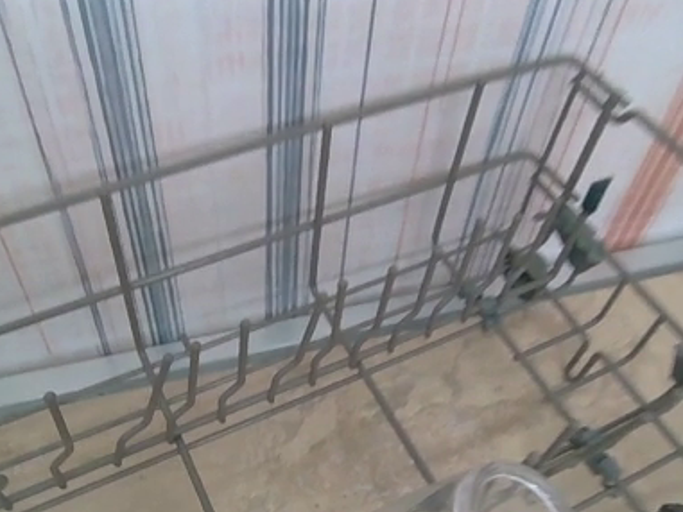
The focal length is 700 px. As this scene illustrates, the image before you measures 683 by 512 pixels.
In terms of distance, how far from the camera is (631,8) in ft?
1.267

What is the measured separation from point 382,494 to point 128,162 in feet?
0.743

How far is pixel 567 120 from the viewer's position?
43.5 centimetres

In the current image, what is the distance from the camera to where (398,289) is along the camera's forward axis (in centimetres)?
46.6

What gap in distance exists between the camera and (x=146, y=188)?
369mm

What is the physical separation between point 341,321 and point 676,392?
19.6 cm

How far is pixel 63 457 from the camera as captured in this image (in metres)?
0.381

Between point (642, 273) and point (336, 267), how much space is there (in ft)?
0.786

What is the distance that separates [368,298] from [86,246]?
0.599 ft

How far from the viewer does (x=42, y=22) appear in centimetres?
28.9

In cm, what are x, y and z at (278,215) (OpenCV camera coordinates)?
(-3.7, -2.3, 41.4)

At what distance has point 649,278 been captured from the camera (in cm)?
51.7

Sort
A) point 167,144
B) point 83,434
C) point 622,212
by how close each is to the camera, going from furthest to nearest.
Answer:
point 622,212 → point 83,434 → point 167,144

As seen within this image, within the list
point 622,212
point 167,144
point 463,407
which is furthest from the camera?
point 622,212

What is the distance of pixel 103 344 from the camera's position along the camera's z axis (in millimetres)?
435

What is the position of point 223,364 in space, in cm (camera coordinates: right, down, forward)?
(-7.4, 6.8, 43.1)

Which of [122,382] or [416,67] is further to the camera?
[122,382]

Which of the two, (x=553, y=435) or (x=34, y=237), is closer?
(x=34, y=237)

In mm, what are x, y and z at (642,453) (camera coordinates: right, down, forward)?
(179, 118, 418)

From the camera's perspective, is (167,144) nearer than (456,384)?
Yes

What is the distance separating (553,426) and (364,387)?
11.6cm

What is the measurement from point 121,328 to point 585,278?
32.5cm

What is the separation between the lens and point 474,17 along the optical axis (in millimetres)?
358
